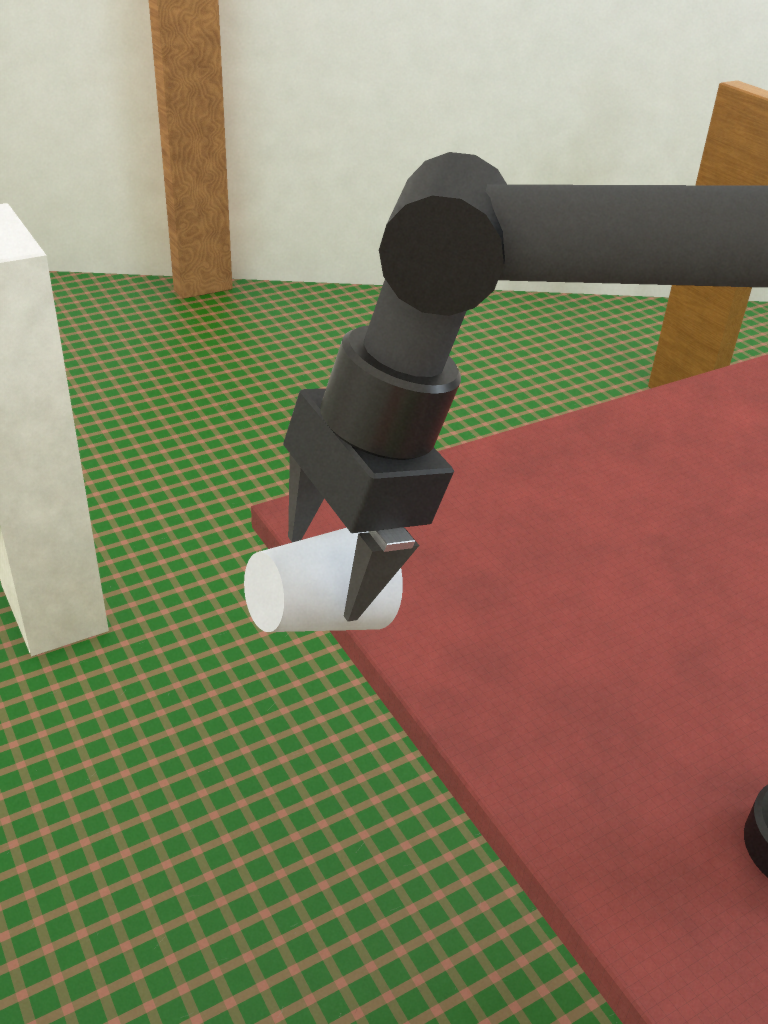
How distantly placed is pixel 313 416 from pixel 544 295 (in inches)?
124.29

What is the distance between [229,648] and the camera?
211.8cm

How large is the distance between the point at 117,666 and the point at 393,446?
65.52 inches

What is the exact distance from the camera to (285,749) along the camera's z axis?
6.274ft

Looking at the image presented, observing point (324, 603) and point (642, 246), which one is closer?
point (642, 246)

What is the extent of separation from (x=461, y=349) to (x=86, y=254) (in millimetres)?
1375

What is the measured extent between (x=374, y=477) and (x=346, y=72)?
295.9cm

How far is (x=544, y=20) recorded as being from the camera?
3.058 meters

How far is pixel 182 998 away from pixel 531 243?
141.6 centimetres

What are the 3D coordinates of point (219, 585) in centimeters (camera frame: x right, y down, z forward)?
(-37.3, 16.6, 227.4)

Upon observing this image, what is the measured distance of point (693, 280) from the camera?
0.468m

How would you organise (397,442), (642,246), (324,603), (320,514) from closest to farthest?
1. (642,246)
2. (397,442)
3. (324,603)
4. (320,514)

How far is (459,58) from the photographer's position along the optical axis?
10.250 feet

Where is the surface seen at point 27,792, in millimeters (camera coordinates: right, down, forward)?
(-642, 505, 1808)

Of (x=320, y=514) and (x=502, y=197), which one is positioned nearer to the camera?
(x=502, y=197)

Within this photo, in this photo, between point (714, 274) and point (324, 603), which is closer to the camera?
point (714, 274)

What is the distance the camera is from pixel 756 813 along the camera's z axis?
68.4 centimetres

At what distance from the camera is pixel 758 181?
2526 mm

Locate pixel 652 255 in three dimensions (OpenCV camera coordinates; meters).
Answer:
(0.123, -0.117, 0.460)

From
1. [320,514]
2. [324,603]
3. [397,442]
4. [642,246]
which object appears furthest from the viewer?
[320,514]

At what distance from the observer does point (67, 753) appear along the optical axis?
1.881 m

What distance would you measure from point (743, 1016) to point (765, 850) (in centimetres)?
10.9

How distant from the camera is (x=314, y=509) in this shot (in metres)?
0.635
